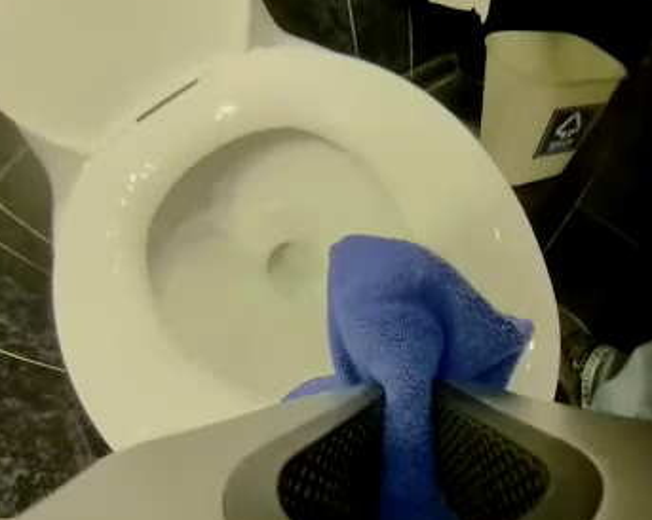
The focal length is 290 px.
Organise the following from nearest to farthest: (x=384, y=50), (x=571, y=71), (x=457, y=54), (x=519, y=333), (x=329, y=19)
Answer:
(x=519, y=333) → (x=571, y=71) → (x=329, y=19) → (x=384, y=50) → (x=457, y=54)

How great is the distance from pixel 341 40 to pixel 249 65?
529 millimetres

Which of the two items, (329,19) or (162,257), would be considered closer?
(162,257)

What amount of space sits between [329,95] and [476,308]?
24.5cm

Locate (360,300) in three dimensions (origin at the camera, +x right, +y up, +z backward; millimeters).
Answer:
(13, -16, -109)

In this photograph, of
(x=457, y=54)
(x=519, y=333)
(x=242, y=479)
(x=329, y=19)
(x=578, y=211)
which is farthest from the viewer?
(x=457, y=54)

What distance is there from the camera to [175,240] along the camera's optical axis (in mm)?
312

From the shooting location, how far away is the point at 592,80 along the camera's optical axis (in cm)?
30.6

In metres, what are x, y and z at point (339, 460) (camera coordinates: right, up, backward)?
(0.001, -0.058, -0.076)

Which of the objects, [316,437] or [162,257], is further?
[162,257]

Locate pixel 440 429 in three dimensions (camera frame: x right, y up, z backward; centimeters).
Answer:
(3.8, -6.3, -9.1)

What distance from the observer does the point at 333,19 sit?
2.004ft

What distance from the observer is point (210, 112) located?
30.8cm

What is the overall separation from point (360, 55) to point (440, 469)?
932 millimetres

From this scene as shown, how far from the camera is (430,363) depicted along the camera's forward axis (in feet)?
0.321

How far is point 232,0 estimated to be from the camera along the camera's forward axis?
28.6 cm

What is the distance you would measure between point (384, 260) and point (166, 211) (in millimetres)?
290

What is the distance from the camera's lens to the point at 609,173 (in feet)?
1.637

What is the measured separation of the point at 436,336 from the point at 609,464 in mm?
70

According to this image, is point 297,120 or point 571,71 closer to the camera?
point 297,120

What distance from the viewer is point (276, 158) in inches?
12.51

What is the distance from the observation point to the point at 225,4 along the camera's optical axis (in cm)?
28.6

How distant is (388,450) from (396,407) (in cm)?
1.8
